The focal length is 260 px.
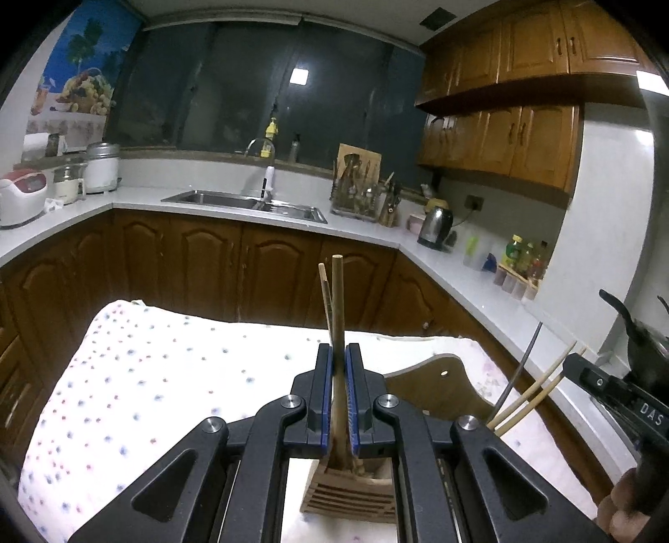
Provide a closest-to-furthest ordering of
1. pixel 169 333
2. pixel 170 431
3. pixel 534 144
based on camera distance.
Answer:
pixel 170 431 → pixel 169 333 → pixel 534 144

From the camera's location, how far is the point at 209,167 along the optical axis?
50.65 inches

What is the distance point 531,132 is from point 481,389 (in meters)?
0.983

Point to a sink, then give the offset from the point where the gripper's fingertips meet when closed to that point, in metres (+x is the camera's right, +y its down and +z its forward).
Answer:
[247,200], offset (-0.510, -0.506, 1.188)

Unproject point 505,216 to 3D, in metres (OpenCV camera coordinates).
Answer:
(0.916, -0.377, 1.163)

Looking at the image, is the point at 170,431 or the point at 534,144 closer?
the point at 170,431

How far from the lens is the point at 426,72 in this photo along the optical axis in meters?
1.252

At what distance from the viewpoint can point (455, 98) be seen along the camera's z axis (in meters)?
1.005

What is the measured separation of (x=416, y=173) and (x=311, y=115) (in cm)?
80.6

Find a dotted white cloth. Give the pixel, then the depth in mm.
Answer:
(167,367), 302 mm

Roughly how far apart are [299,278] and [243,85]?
1359mm

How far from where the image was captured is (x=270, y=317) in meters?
1.111

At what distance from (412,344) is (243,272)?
2.468ft

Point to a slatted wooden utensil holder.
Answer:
[349,493]

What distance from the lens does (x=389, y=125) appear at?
1.464m

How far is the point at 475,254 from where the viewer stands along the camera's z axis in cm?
114.5

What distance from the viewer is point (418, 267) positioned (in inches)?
40.58

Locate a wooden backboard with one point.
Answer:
(435,376)

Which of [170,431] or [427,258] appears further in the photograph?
[427,258]

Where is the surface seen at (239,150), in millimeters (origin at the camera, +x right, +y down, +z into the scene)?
(-627, -846, 1378)

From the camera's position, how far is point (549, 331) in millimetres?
579

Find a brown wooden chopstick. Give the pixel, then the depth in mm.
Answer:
(338, 301), 110 mm
